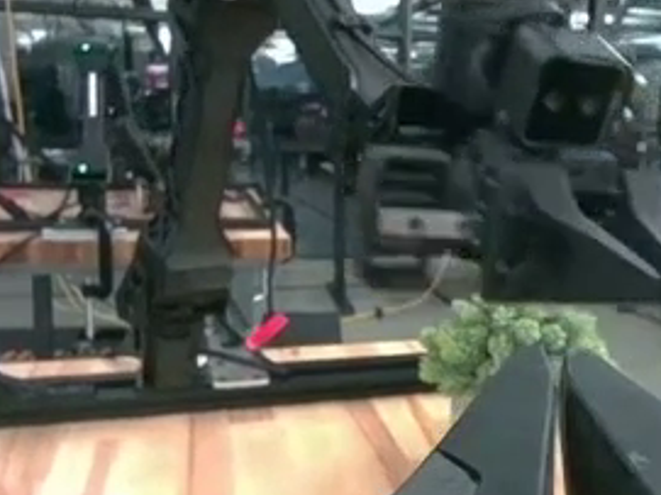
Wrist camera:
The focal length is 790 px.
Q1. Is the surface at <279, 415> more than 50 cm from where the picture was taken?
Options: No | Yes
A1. Yes

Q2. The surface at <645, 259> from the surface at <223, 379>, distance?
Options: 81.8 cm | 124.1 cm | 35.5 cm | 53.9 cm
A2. 53.9 cm

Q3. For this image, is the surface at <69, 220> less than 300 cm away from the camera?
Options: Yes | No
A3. Yes

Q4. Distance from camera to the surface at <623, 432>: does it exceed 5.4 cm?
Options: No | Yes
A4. Yes

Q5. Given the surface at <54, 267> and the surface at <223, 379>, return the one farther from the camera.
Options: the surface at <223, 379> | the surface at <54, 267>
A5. the surface at <54, 267>

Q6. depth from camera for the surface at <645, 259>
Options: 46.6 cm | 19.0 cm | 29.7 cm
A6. 29.7 cm

